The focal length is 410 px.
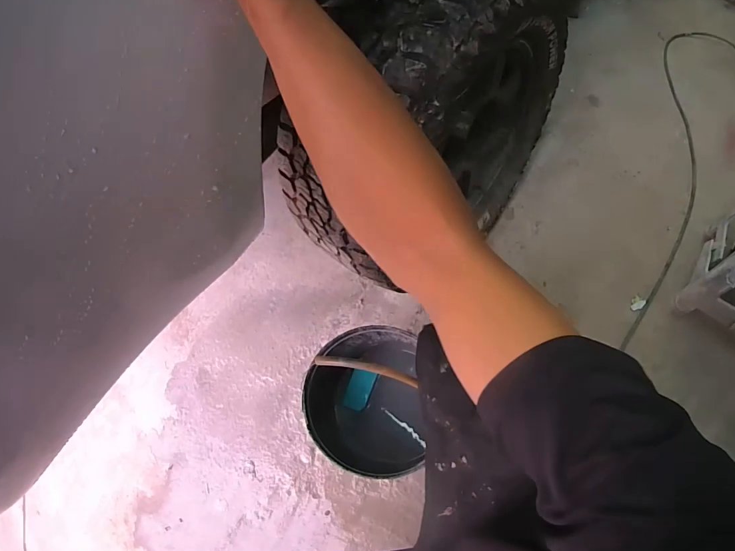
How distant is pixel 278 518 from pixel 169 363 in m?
0.644

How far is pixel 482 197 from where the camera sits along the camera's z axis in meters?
1.075

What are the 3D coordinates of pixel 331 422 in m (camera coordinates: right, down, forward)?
(-0.099, 0.356, 0.961)

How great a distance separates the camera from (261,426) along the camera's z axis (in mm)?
1174

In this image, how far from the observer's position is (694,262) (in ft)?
3.362

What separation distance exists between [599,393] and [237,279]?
1344 millimetres

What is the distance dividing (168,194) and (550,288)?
1.084 metres

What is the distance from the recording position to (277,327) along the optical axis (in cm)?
128.8

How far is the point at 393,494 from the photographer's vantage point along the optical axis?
40.66 inches

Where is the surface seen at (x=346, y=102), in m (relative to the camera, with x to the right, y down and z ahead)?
(-0.015, -0.102, 0.231)

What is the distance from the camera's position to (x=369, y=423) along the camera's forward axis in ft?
3.176

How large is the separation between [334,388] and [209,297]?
66.0cm

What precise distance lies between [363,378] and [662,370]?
2.500 feet

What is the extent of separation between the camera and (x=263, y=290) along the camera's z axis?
1.345 metres

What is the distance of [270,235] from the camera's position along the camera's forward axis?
139.6cm

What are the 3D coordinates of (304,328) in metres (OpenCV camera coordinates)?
(-0.197, 0.164, 1.260)

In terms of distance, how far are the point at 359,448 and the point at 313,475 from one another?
0.244m

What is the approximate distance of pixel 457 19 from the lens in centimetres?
48.2
